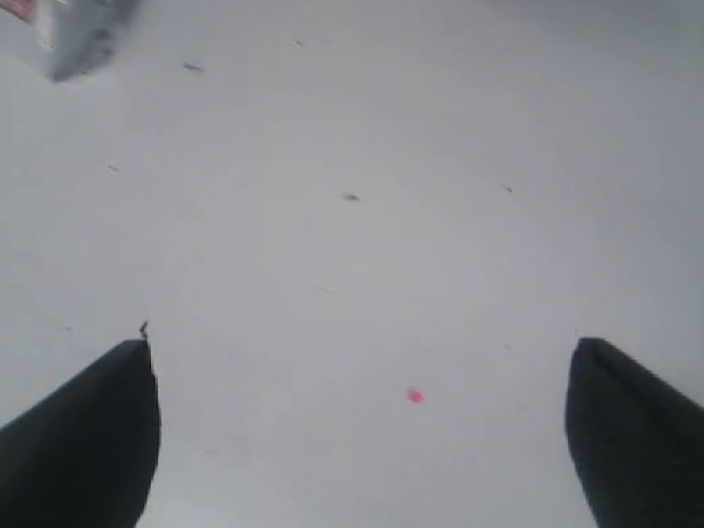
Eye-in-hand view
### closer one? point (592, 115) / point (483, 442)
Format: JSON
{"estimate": "point (592, 115)"}

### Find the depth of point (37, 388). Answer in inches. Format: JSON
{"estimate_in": 12.6}

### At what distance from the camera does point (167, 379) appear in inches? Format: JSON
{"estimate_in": 12.0}

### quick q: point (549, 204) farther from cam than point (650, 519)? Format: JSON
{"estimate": true}

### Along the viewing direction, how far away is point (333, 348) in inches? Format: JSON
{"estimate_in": 11.2}

